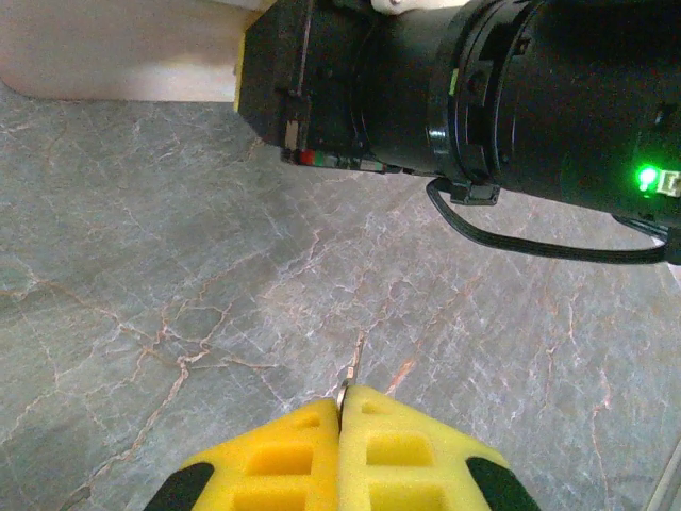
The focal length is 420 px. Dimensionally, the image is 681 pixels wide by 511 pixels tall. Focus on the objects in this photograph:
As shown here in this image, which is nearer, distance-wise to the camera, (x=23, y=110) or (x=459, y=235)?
(x=23, y=110)

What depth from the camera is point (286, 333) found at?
216mm

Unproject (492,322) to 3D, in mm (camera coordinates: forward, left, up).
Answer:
(314, -118, -49)

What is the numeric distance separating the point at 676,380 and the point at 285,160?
0.527 m

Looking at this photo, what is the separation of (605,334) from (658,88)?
1.281ft

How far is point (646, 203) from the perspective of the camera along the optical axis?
0.097m

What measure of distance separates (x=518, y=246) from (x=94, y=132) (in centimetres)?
19.7

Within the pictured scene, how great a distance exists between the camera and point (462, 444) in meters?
0.067

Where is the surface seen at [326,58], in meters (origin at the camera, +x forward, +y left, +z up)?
(0.139, 0.003, 0.066)

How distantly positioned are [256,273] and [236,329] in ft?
0.106

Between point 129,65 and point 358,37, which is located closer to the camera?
point 358,37

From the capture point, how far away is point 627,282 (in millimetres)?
481

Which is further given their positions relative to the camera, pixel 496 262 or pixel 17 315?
pixel 496 262

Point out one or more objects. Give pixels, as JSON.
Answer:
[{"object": "tiny thin silvery metal key", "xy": [346, 383]}]

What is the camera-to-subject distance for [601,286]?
44.0 cm

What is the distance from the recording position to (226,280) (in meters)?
0.208

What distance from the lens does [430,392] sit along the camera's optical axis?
255mm

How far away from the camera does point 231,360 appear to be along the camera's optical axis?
19.5cm
